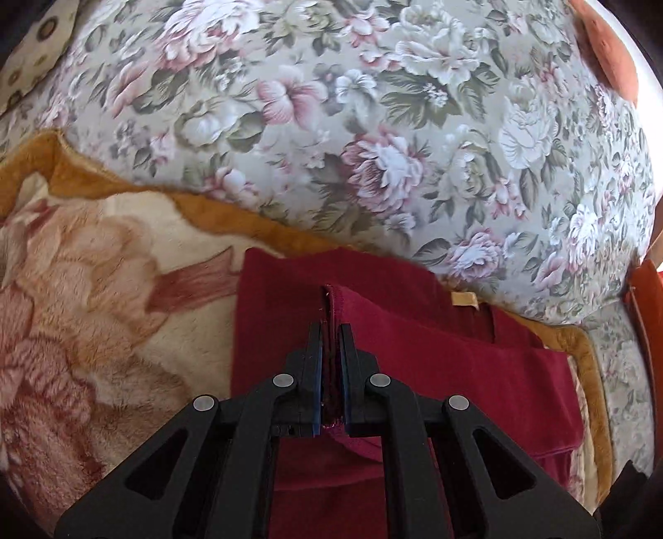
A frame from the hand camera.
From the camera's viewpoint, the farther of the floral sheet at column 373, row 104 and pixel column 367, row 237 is pixel column 367, row 237.
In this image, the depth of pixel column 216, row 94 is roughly 18.0 cm.
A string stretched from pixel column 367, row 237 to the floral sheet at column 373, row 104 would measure 13.2 cm.
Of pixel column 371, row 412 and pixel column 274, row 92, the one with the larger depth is pixel column 274, row 92.
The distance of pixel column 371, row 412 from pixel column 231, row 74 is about 27.0 cm.
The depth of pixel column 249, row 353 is 12.6 cm.
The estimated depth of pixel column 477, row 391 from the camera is 16.5 cm.
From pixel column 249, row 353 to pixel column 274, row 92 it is 21.2 cm.
